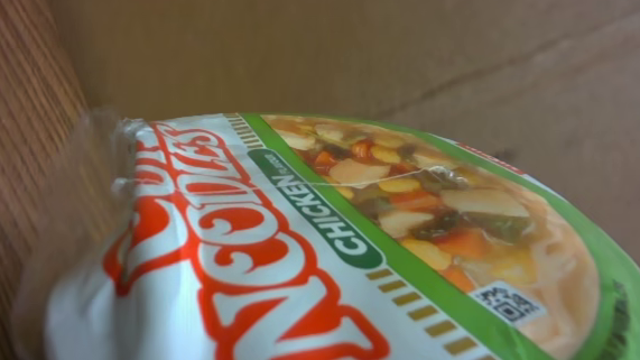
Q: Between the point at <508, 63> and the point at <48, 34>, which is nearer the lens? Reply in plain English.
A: The point at <508, 63>, I think.
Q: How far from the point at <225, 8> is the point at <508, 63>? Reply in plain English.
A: It comes to 0.164 metres.
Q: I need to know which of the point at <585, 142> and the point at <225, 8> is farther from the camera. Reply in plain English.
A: The point at <225, 8>, it's more distant.
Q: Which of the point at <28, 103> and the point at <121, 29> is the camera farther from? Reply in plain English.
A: Farther: the point at <121, 29>
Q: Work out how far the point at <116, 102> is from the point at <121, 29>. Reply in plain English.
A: Looks like 0.050 metres.
